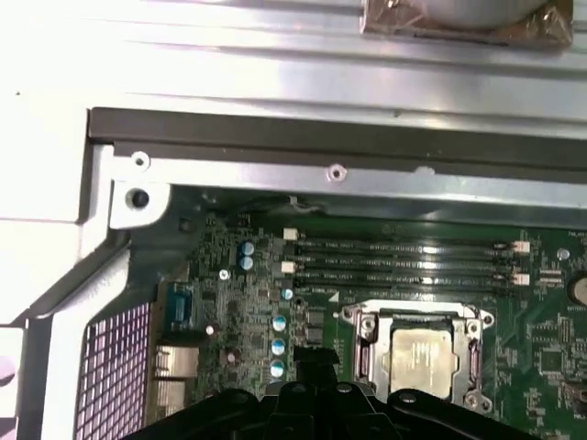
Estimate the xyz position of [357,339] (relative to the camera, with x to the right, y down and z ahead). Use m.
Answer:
(0.042, 0.074, 0.236)

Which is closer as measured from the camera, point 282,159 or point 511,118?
point 282,159

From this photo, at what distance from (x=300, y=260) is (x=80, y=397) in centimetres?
15.2

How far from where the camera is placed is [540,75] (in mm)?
282

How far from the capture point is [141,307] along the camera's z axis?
0.630 feet

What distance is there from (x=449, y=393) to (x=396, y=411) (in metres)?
0.155

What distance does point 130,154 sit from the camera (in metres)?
0.093

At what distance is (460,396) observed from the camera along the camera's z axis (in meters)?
0.234

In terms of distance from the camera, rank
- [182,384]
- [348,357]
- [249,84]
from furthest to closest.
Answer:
[249,84] → [348,357] → [182,384]

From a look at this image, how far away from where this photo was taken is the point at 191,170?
9.3 cm

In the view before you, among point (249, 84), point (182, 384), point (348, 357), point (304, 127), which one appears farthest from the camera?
point (249, 84)

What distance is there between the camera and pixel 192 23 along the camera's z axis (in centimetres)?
27.0

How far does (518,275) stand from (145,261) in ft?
0.721

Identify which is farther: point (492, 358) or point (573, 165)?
point (492, 358)

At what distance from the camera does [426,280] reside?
0.797ft

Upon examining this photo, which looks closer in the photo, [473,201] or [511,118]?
[473,201]

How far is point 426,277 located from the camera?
243 mm

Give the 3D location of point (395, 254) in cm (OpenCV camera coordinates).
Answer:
(6.9, 1.9, 24.3)

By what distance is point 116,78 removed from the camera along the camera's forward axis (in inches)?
10.24

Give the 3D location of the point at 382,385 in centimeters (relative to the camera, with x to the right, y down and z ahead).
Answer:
(5.8, 10.3, 23.2)

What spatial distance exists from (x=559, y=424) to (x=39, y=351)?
0.303 metres

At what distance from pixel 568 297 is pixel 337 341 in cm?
16.2

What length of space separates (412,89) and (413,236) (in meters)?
0.117
